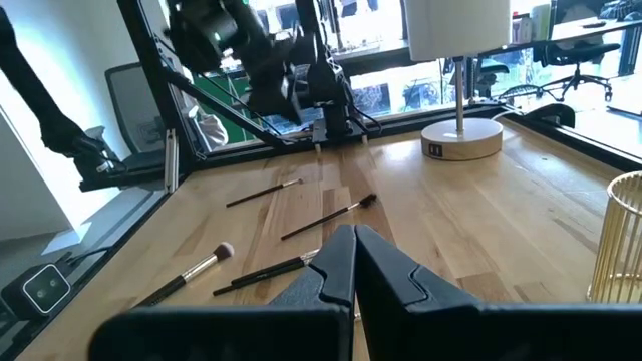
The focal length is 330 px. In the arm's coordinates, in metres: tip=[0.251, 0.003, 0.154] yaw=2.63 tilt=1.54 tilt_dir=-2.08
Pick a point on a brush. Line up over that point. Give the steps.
Brush: at (366, 202)
Spot straight below the gripper: below the image
Error right in the image ≈ 0.016 m
Error up in the image ≈ 0.338 m
Image right, in the arm's axes = (cos(yaw), sin(yaw)) = (cos(2.63), sin(2.63)) = (-0.872, 0.490)
Image up, in the arm's axes = (-sin(yaw), cos(yaw)) = (-0.490, -0.872)
Move = error right × image right + error up × image up = 0.016 × (-0.872, 0.490) + 0.338 × (-0.490, -0.872) = (-0.180, -0.287) m
Target = tip + move = (0.251, 0.003) + (-0.180, -0.287) = (0.071, -0.284) m
Length of the move = √((-0.180)² + (-0.287)²) = 0.339 m
Lined up already (within 0.02 m)? 0.339 ≥ 0.02, so no
